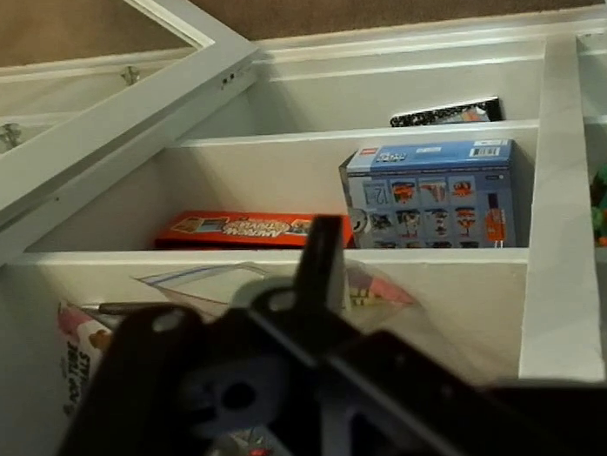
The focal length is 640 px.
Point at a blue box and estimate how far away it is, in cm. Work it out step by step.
Pixel: (428, 192)
Edges: (346, 197), (511, 193)
Size in pixels = √((511 - 346)² + (197 - 193)²) = 165 px
Actual size ≈ 19.5 cm
Depth = focal length · actual size / size in pixels = 640 · 19.5 / 165 = 75.6 cm
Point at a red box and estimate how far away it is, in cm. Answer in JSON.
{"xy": [200, 229], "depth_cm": 85.9}
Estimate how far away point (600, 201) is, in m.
0.734
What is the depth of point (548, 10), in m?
1.076
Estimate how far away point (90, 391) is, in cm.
9.2
